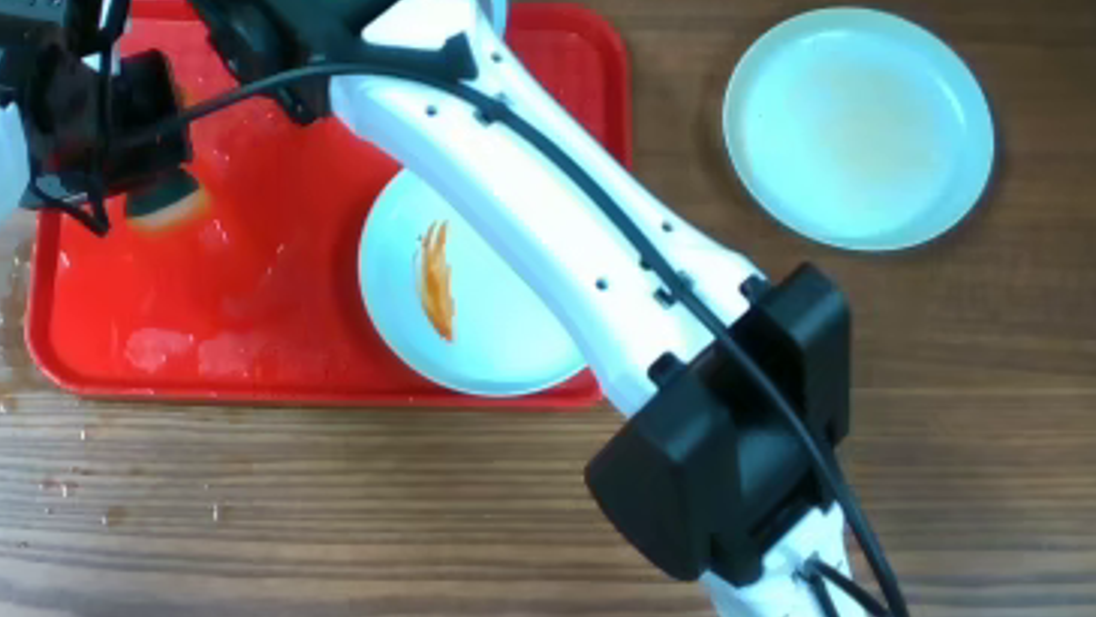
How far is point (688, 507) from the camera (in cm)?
49.7
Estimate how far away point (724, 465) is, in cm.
49.7
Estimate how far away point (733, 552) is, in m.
0.54
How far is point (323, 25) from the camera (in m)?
0.53
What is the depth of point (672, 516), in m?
0.52
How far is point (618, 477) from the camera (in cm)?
54.0
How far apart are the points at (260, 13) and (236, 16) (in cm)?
1.0
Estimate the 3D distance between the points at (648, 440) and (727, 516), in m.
0.07
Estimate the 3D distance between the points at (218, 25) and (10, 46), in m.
0.09
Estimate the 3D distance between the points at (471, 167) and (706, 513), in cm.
15.5
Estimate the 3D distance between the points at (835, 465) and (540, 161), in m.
0.18
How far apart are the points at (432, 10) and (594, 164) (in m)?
0.09
